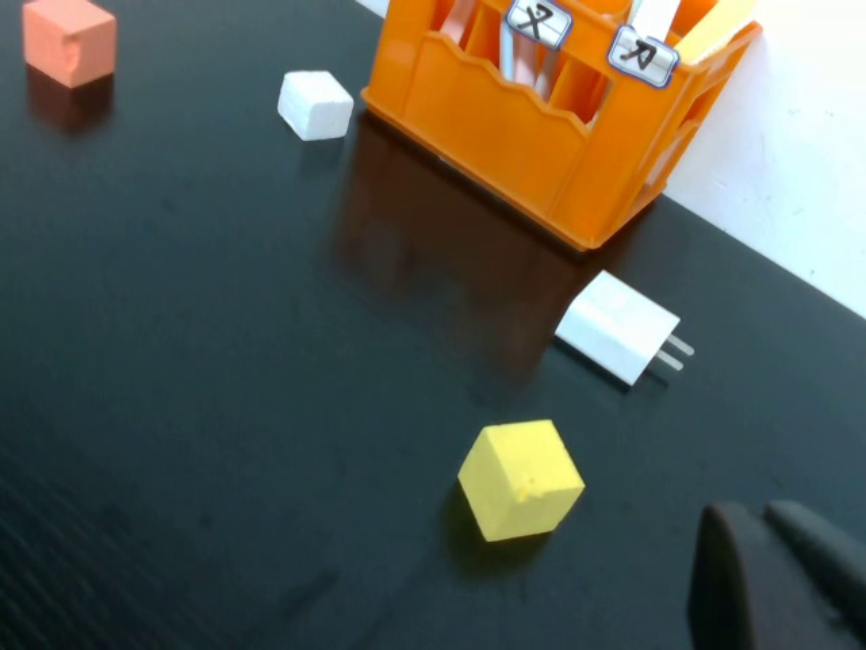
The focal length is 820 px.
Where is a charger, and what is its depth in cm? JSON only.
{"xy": [616, 328], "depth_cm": 43.6}
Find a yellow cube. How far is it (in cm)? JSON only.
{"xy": [521, 481], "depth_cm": 33.2}
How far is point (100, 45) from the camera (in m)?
0.492
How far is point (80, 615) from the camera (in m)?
0.280
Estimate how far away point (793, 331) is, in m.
0.534
